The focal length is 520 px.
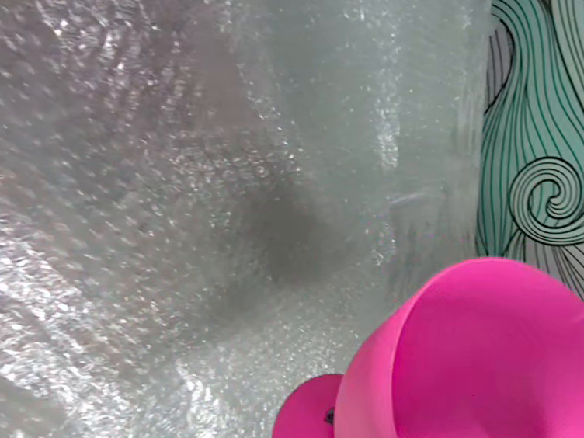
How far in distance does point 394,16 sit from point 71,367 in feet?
1.177

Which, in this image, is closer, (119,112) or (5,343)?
(5,343)

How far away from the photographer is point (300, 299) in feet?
1.316

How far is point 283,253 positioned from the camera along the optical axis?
1.248 ft

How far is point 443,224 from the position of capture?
609 millimetres

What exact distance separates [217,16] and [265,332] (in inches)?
7.59

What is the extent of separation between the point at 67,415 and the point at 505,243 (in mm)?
650

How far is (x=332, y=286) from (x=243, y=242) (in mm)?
113

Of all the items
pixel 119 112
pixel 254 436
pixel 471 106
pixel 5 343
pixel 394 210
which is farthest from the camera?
pixel 471 106

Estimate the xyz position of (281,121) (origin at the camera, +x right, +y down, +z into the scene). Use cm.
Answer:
(-0.4, -6.1, 36.9)

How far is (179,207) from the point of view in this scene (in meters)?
0.310

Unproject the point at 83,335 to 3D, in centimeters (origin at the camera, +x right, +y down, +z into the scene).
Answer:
(-10.1, 5.5, 27.1)

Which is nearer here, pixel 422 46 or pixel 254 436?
pixel 254 436

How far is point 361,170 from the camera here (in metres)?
0.449

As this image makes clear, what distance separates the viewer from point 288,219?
383 millimetres

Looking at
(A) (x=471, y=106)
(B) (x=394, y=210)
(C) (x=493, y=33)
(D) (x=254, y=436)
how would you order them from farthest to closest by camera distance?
(C) (x=493, y=33) → (A) (x=471, y=106) → (B) (x=394, y=210) → (D) (x=254, y=436)

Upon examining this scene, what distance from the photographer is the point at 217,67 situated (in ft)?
1.059

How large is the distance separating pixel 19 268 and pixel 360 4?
303 mm

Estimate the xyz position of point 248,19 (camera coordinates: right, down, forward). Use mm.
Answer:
(-23, -112, 338)

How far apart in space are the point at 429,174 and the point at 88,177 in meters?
0.383

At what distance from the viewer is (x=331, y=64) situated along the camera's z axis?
15.77 inches

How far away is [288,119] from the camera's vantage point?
0.373 meters

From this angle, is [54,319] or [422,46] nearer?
[54,319]
